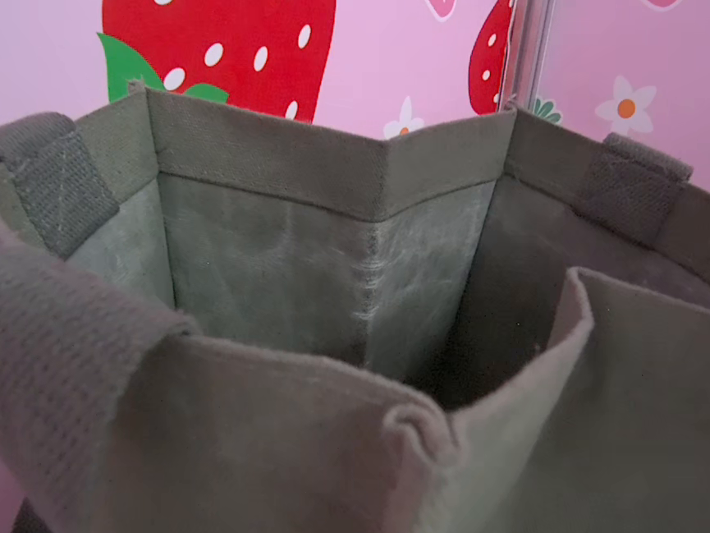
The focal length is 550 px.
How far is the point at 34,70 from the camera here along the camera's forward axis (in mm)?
276

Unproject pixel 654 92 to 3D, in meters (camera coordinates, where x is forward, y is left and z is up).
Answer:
(0.576, -0.315, 0.168)

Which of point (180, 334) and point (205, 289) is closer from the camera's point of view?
point (180, 334)

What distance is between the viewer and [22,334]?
0.273 feet

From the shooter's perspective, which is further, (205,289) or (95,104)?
(95,104)

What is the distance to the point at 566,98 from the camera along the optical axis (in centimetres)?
63.4

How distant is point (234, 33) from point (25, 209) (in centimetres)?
24.9

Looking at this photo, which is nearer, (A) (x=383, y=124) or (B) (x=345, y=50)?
(B) (x=345, y=50)

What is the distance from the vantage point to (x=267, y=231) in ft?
0.675

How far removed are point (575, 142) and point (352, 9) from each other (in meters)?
0.272

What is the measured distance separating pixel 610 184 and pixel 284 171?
0.120m

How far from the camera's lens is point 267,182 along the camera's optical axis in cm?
20.1

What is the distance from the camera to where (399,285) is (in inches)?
8.53

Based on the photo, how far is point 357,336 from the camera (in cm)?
21.8

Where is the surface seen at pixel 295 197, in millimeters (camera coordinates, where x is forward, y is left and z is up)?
(203, 21, 22)

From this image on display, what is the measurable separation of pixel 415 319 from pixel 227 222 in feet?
0.276

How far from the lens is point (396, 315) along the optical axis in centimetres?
22.3
